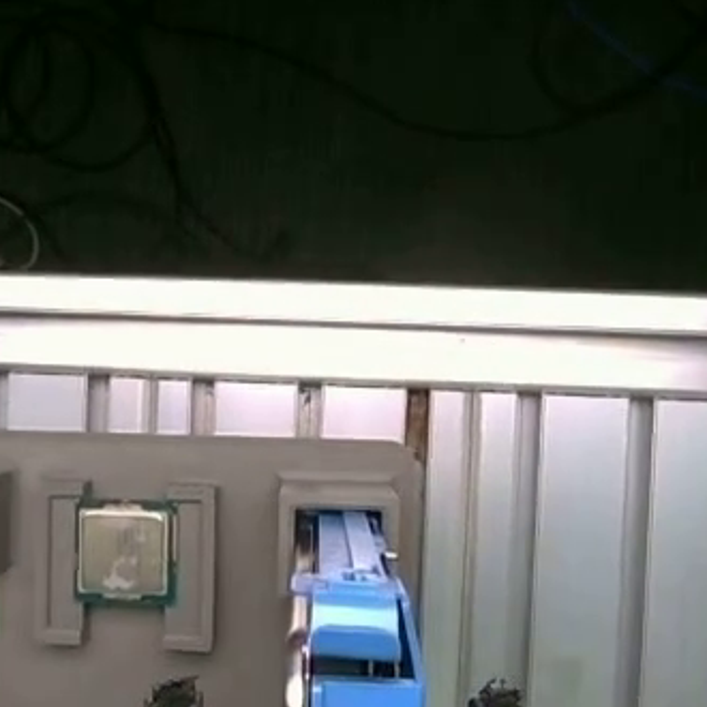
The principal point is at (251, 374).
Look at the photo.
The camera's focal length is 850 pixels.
What are the coordinates, in centimetres, of the disk in a camera-centered frame with axes x forward, y right, z down?

(15.7, 1.8, 5.6)

Locate the processor chip in 3D relative to the camera. Output x, y, z in centimetres, where the axes are x forward, y right, z down.

(29.9, -4.5, 6.2)

